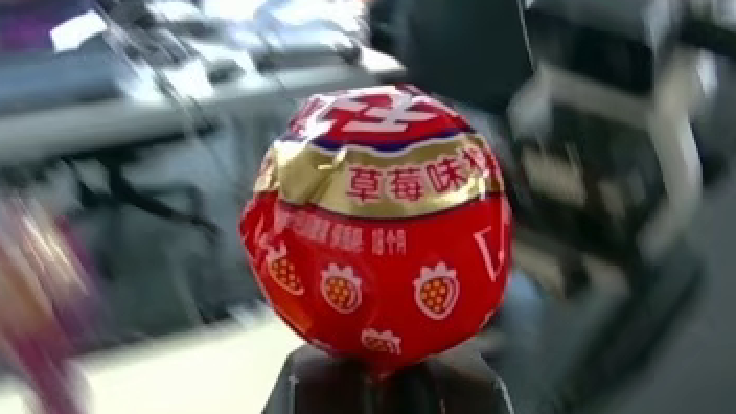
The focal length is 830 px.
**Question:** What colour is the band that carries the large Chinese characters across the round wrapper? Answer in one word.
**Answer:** Gold

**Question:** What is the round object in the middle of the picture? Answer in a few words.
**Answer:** A wrapped lollipop

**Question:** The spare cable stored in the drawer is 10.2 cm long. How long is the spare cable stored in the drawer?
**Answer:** The spare cable is 10.2 cm long.

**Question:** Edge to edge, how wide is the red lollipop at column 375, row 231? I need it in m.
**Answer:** 0.029

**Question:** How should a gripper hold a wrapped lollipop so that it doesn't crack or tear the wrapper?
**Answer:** Gently, without squeezing hard

